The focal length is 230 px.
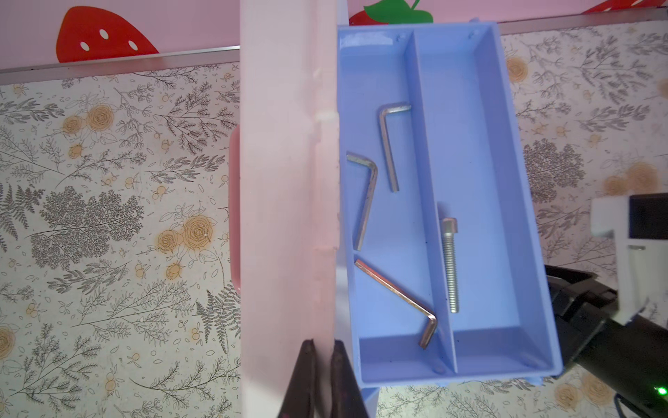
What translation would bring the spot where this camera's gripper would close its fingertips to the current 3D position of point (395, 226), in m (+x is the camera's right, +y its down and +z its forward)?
(0.069, -0.043, 0.135)

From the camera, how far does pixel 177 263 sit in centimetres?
30.8

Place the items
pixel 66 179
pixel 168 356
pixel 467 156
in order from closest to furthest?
1. pixel 467 156
2. pixel 168 356
3. pixel 66 179

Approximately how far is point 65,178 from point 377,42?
44.1 centimetres

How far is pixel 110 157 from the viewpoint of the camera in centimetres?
32.9

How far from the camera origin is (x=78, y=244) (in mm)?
313

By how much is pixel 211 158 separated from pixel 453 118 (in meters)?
0.305

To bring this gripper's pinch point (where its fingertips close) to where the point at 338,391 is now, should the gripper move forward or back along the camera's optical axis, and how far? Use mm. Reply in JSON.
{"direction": "back", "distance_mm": 27}

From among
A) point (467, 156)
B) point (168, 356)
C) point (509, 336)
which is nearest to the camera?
point (509, 336)

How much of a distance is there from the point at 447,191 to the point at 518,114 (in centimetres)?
21.9

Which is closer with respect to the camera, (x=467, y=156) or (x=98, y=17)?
(x=467, y=156)

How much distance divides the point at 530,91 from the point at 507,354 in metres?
0.344

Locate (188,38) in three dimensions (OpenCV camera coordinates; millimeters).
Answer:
(-195, -238, 331)

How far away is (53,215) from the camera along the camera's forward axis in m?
0.319

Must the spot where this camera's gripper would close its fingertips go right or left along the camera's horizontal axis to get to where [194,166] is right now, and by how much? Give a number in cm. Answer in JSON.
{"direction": "left", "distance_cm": 18.2}

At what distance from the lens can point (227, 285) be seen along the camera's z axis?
30.4 centimetres

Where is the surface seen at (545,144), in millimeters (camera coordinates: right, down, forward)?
(308, -95, 325)

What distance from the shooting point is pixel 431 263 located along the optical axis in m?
0.218

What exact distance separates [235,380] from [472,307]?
11.05 inches

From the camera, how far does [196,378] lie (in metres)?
0.289

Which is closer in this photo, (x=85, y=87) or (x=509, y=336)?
(x=509, y=336)

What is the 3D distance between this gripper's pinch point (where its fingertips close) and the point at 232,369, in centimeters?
25.9

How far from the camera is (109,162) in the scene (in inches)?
12.91

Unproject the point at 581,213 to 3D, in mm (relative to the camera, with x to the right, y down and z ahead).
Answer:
(343, -6, 311)

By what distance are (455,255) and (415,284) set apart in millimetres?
45

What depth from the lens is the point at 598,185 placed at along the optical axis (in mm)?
315

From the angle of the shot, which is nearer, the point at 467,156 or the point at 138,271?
the point at 467,156
